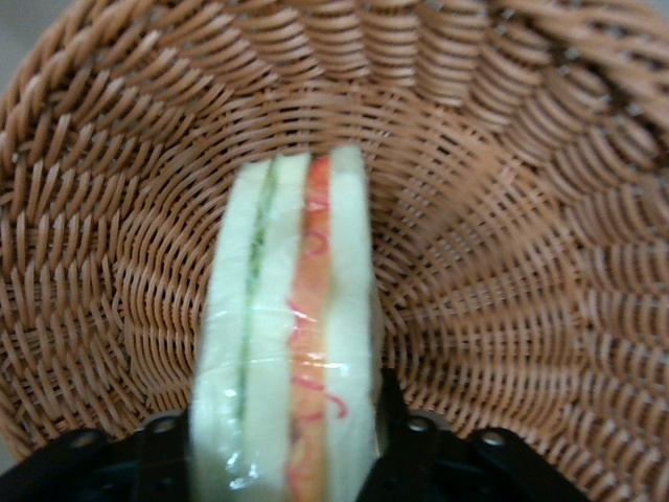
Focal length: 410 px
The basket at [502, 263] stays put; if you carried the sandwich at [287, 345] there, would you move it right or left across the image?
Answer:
right
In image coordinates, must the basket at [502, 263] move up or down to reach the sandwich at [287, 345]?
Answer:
down
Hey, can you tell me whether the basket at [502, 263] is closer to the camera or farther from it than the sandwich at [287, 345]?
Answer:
farther
